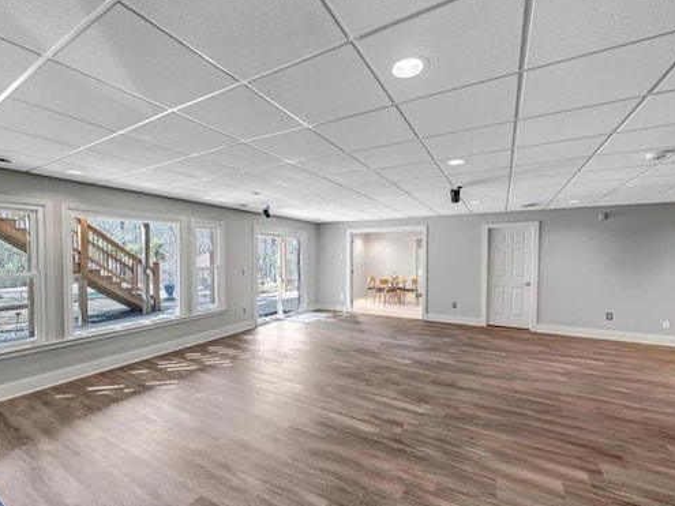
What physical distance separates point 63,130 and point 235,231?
4.03 meters

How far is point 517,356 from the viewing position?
4965 mm

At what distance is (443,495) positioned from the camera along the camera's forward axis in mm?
2055

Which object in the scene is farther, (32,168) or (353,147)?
(32,168)

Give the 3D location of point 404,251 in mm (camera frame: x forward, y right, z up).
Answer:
(11801, 2364, 29)

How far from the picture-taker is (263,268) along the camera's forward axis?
825 cm

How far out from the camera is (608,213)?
613cm

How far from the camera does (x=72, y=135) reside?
2.37 m

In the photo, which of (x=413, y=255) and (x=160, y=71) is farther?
(x=413, y=255)

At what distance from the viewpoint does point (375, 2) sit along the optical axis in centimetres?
119

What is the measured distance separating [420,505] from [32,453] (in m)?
2.87

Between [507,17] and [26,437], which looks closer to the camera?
[507,17]

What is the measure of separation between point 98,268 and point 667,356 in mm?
10017

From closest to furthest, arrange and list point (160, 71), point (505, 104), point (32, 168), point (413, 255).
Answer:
point (160, 71) < point (505, 104) < point (32, 168) < point (413, 255)

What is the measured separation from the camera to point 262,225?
22.8 ft

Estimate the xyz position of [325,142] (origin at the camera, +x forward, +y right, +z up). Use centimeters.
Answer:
(259, -11, 88)

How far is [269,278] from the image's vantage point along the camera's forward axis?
8887 mm

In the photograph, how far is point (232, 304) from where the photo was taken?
6217 millimetres

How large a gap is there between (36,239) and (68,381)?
1730mm

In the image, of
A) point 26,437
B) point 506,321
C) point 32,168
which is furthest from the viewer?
point 506,321

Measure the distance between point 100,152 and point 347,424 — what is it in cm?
329

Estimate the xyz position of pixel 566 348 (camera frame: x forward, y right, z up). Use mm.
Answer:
(5436, 3716, -1571)

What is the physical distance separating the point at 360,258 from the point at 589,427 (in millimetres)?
9047
